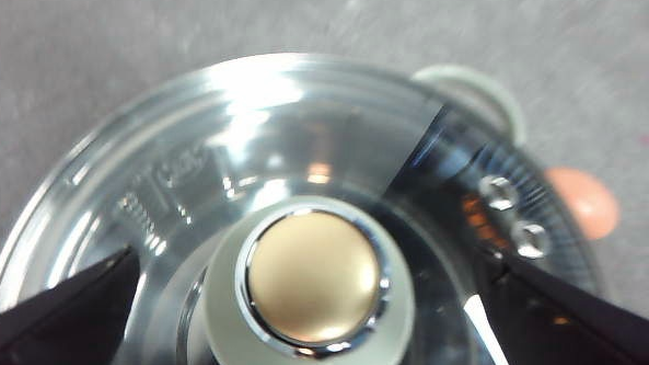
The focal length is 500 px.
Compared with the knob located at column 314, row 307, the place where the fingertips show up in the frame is higher.
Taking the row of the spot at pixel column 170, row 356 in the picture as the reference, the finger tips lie above it.
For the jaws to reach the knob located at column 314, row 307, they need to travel 0.2 centimeters right, 1.8 centimeters down and 0.4 centimeters forward.
